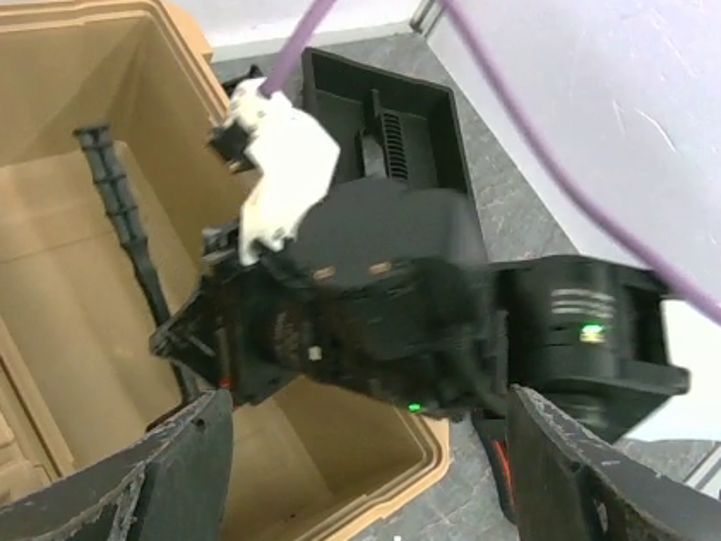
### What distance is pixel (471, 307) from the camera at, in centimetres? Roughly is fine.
~26 cm

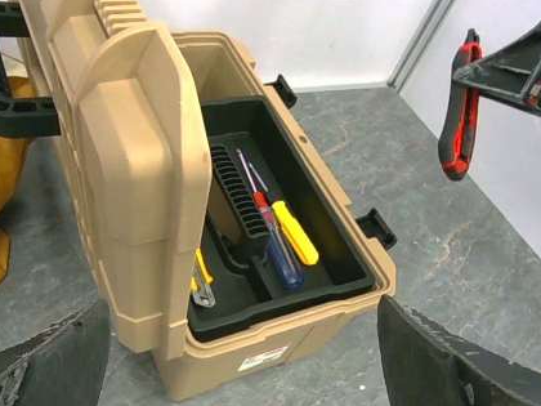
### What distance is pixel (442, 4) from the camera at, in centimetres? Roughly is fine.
~103 cm

